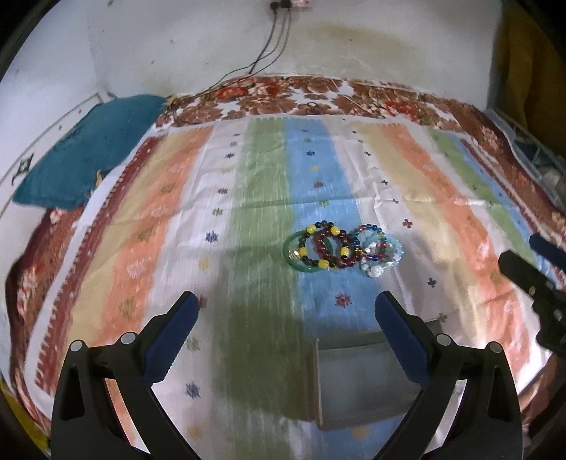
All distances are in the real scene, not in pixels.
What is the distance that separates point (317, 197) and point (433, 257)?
22.8cm

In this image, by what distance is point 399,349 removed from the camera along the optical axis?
0.08 meters

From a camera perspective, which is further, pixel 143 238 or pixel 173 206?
pixel 173 206

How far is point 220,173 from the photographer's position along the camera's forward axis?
43.5 centimetres

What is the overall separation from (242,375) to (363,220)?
28.9 centimetres

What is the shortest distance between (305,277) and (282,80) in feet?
2.70

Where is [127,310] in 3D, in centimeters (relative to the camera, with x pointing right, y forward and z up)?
(-23.4, 24.2, -11.2)

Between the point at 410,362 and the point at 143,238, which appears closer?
the point at 410,362

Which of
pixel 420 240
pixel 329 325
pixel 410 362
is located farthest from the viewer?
pixel 420 240

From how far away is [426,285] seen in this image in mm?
263

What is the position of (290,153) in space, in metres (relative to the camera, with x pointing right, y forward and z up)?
(0.008, 0.475, 0.183)

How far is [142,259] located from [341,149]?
0.48 meters

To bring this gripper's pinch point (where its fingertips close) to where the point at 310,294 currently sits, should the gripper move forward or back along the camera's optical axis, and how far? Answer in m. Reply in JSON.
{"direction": "forward", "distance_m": 0.141}

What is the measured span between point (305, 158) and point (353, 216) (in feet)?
0.62

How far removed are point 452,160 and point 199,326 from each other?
755 mm

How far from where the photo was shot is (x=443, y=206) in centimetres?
36.4

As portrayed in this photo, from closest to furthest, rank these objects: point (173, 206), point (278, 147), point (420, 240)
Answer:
point (420, 240), point (173, 206), point (278, 147)

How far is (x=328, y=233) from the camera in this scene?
1.043ft

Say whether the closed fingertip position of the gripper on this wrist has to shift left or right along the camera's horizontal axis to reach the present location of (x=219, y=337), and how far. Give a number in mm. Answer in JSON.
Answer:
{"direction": "left", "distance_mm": 79}

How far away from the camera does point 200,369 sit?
199 millimetres

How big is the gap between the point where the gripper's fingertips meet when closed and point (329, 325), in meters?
0.15

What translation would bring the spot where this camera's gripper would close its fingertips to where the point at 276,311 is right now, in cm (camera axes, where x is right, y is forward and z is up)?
(-1.2, 12.3, -6.0)

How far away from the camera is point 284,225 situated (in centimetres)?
34.6

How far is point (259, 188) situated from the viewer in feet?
1.32

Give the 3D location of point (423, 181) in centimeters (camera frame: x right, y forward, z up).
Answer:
(31.0, 41.4, 11.8)

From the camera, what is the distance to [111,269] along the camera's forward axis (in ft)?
0.93

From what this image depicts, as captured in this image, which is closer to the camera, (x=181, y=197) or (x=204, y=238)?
(x=204, y=238)
